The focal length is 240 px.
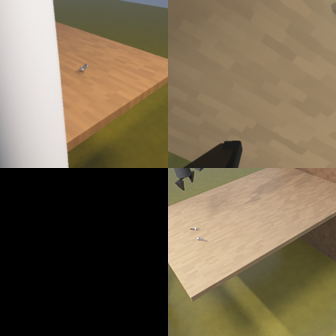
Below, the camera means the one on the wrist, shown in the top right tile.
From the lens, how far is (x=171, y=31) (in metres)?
0.35

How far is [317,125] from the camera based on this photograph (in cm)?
38.9

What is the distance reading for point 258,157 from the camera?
1.463 ft

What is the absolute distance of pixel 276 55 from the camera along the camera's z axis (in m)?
0.34

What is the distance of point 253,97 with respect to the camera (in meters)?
0.38

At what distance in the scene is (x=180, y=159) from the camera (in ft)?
4.72
